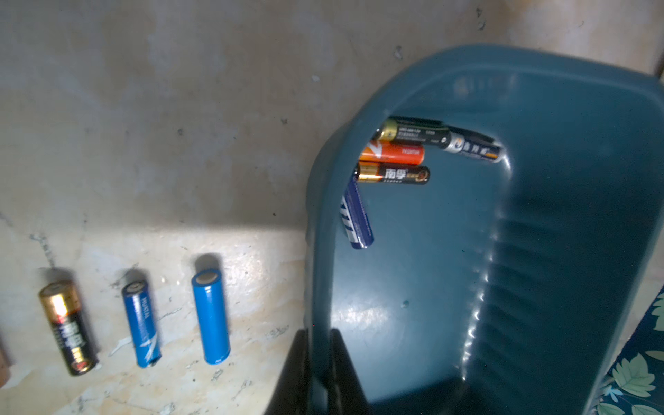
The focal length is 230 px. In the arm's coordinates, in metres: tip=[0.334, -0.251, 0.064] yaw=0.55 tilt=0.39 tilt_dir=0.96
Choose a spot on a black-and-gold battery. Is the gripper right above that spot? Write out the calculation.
Black-and-gold battery: at (58, 296)
Going straight down, the gripper lands at: (295, 272)
Gap right in the picture ≈ -0.102 m
Gap up in the picture ≈ 0.015 m (measured in the arm's xy plane; from this camera angle, the point appears below the landing spot)
Picture right, in the arm's axes = (cos(yaw), sin(yaw)) = (cos(0.55), sin(0.55)) = (0.853, 0.523)
Picture up, in the arm's axes = (-sin(yaw), cos(yaw)) = (-0.523, 0.853)
Move = gap right × picture right + gap up × picture up = -0.102 × (0.853, 0.523) + 0.015 × (-0.523, 0.853) = (-0.095, -0.041) m
Goal = tip + move = (0.334, -0.251) + (-0.095, -0.041) = (0.239, -0.292) m
Length of the move = √((-0.095)² + (-0.041)²) = 0.103 m
Lined up (within 0.02 m)? 0.103 ≥ 0.02, so no
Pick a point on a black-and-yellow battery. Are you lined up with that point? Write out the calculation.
Black-and-yellow battery: at (370, 172)
Going straight down, the gripper lands at: (295, 272)
Gap right in the picture ≈ 0.037 m
Gap up in the picture ≈ 0.057 m
Picture right, in the arm's axes = (cos(yaw), sin(yaw)) = (cos(0.55), sin(0.55)) = (0.853, 0.523)
Picture up, in the arm's axes = (-sin(yaw), cos(yaw)) = (-0.523, 0.853)
Move = gap right × picture right + gap up × picture up = 0.037 × (0.853, 0.523) + 0.057 × (-0.523, 0.853) = (0.002, 0.068) m
Goal = tip + move = (0.334, -0.251) + (0.002, 0.068) = (0.336, -0.183) m
Length of the move = √(0.002² + 0.068²) = 0.068 m
Lined up (within 0.02 m)? 0.068 ≥ 0.02, so no
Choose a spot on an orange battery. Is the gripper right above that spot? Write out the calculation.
Orange battery: at (381, 151)
Going straight down, the gripper lands at: (295, 272)
Gap right in the picture ≈ 0.043 m
Gap up in the picture ≈ 0.066 m
Picture right, in the arm's axes = (cos(yaw), sin(yaw)) = (cos(0.55), sin(0.55)) = (0.853, 0.523)
Picture up, in the arm's axes = (-sin(yaw), cos(yaw)) = (-0.523, 0.853)
Move = gap right × picture right + gap up × picture up = 0.043 × (0.853, 0.523) + 0.066 × (-0.523, 0.853) = (0.002, 0.079) m
Goal = tip + move = (0.334, -0.251) + (0.002, 0.079) = (0.336, -0.172) m
Length of the move = √(0.002² + 0.079²) = 0.079 m
Lined up (within 0.02 m)? 0.079 ≥ 0.02, so no
